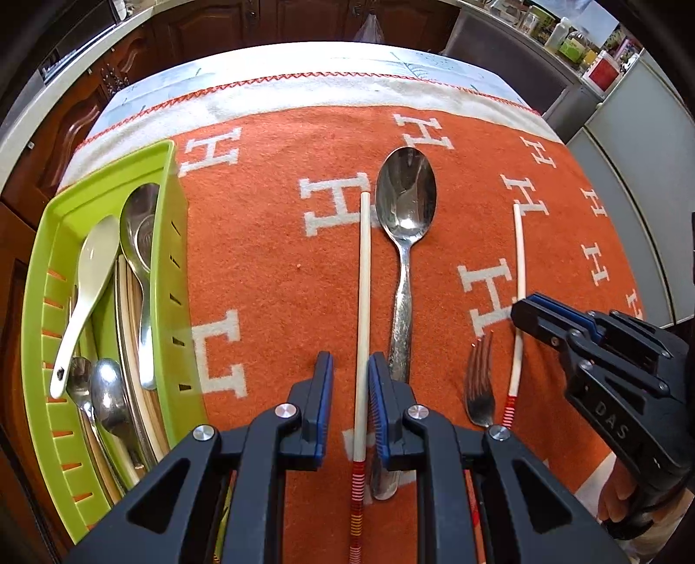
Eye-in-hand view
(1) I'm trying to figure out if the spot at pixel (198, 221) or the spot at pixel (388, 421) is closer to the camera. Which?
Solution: spot at pixel (388, 421)
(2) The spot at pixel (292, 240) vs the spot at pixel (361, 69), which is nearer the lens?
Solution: spot at pixel (292, 240)
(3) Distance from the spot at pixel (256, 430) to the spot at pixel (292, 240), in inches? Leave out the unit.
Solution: 4.1
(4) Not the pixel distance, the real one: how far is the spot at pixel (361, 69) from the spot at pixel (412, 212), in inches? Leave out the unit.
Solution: 8.9
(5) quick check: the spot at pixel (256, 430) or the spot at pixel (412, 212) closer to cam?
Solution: spot at pixel (256, 430)
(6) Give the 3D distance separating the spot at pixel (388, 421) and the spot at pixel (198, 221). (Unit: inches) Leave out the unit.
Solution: 5.9
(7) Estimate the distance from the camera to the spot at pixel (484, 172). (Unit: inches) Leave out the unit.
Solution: 7.4
